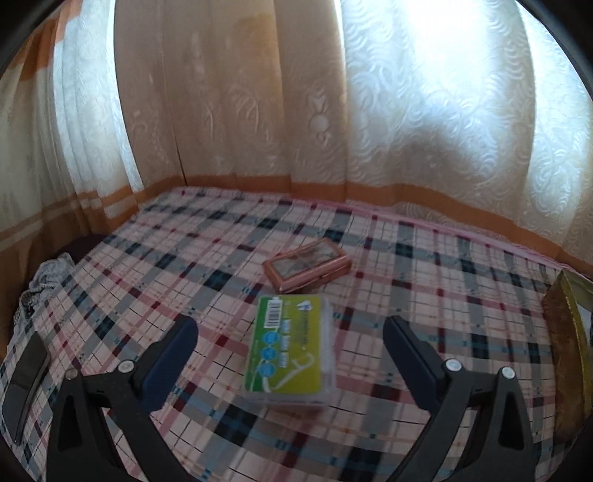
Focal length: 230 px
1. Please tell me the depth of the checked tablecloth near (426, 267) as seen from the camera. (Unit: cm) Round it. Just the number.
21
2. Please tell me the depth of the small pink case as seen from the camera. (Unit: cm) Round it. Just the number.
20
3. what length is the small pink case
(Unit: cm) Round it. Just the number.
8
